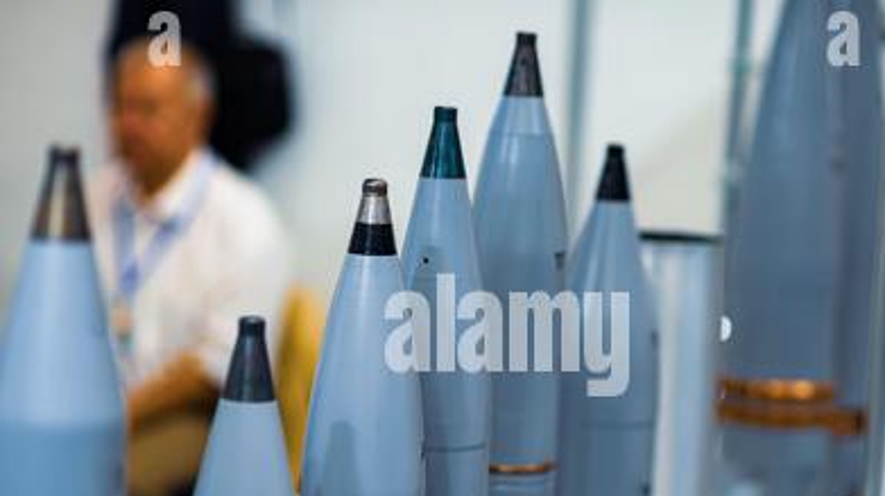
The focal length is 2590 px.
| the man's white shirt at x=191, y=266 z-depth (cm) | 431.1 |
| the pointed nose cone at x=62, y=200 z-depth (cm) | 267.5 |
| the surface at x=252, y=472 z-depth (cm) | 277.7 |
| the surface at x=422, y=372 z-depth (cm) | 300.3 |
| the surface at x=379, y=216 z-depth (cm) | 290.9 |
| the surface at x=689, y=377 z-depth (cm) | 376.8 |
